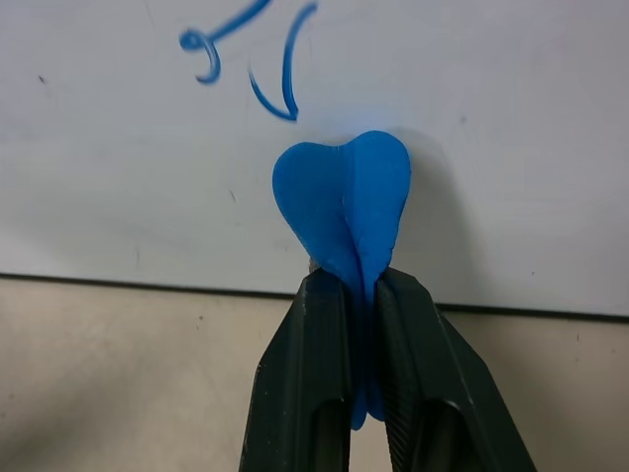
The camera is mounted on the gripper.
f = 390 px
The distance between the lens and the spot at (321, 244) is nine centimetres.
The camera's distance to the bright blue block near (344, 200) comes out to nine centimetres.
Between the spot at (167, 376) and the spot at (100, 90), the object deeper in the scene is the spot at (167, 376).
The camera is separated from the spot at (531, 346) by fourteen centimetres.
Relative to the camera, the spot at (502, 37) sits at a depth of eight centimetres.
The distance between the lens and the spot at (133, 79) is ten centimetres.
